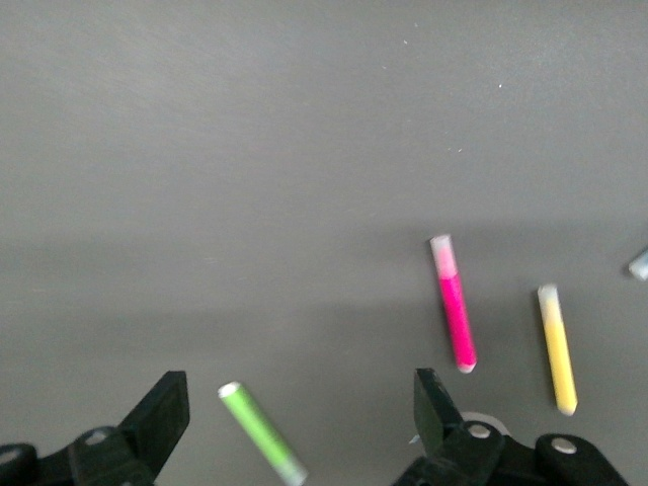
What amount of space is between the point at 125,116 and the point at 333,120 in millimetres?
171

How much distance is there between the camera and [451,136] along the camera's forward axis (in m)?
0.323

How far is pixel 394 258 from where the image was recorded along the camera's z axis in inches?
13.77

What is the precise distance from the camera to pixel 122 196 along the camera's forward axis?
0.336m

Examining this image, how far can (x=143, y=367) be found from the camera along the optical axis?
1.237ft

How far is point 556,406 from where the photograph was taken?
1.265 feet

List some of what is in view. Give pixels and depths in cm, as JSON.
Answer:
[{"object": "green marker", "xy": [260, 432], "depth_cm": 38.1}]

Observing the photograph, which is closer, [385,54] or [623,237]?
[385,54]

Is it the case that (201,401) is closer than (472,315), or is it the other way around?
(472,315)

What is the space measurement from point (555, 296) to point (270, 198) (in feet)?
0.878

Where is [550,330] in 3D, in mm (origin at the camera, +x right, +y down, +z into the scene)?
(204, 76, 356)

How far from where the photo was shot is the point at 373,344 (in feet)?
1.216

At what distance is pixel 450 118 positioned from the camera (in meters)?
0.320

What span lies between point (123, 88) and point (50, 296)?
0.201 metres

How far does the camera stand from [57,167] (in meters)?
0.330

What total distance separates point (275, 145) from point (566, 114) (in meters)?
0.240

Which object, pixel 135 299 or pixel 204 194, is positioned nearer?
pixel 204 194

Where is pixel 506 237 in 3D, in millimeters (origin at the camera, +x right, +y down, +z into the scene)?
(158, -9, 345)
